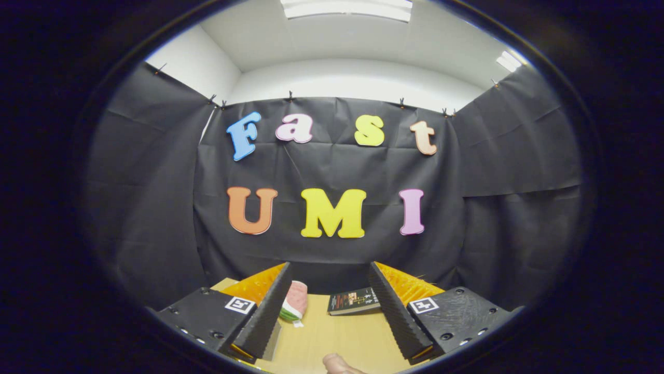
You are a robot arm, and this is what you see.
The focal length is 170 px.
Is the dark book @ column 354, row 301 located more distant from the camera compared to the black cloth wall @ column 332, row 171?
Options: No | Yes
No
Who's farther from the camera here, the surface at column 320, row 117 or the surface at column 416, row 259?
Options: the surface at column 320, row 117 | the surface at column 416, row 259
the surface at column 320, row 117
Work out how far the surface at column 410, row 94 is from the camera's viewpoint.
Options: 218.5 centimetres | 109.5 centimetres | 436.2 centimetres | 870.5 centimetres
109.5 centimetres
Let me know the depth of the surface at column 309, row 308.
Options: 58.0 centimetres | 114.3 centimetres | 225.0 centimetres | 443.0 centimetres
58.0 centimetres
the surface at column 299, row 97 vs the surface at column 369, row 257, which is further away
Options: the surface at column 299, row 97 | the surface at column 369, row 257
the surface at column 299, row 97
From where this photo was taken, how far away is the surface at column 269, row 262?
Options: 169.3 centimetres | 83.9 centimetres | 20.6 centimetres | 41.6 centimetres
83.9 centimetres
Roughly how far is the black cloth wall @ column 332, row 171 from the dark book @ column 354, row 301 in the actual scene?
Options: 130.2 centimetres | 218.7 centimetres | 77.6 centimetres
77.6 centimetres
